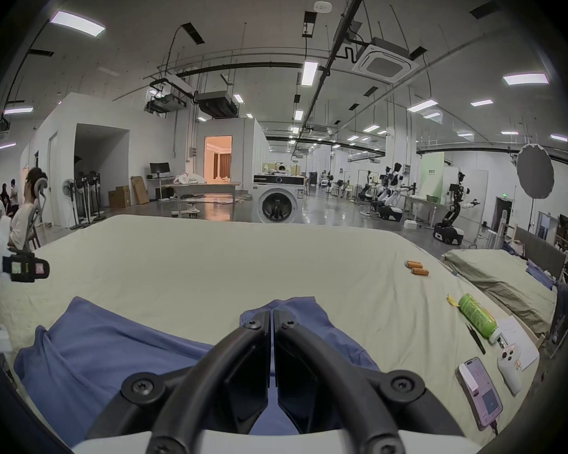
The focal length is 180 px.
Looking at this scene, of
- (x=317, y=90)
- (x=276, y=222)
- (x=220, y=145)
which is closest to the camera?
(x=276, y=222)

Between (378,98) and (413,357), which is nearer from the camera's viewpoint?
(413,357)

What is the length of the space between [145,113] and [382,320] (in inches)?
280.25

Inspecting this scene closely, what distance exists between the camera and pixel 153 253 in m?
0.551

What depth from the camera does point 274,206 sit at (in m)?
2.290

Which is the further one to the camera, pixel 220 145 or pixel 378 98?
pixel 220 145

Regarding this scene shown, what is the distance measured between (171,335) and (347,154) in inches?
339.92

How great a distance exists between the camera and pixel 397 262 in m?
0.628

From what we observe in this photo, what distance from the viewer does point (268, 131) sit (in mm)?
8050

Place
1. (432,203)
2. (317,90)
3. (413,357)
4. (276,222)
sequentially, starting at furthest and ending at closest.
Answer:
(317,90), (432,203), (276,222), (413,357)

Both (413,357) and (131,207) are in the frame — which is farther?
(131,207)

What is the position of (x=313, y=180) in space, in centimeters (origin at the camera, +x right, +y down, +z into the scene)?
(128.2, -205.4, 775.4)

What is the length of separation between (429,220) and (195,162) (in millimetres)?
8536

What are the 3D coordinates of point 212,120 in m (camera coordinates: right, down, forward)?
(-2.809, -4.285, 6.088)

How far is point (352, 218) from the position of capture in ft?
14.100

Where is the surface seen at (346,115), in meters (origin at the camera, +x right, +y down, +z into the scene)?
(3.150, -5.571, 7.734)

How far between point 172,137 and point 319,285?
7.460m

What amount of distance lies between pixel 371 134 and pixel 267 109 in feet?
16.722

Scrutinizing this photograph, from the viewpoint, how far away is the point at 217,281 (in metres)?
0.452

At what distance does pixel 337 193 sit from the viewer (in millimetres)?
7705

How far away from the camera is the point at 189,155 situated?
5958mm

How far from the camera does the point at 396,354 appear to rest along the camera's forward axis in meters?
0.239

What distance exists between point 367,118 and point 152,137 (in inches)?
356.67
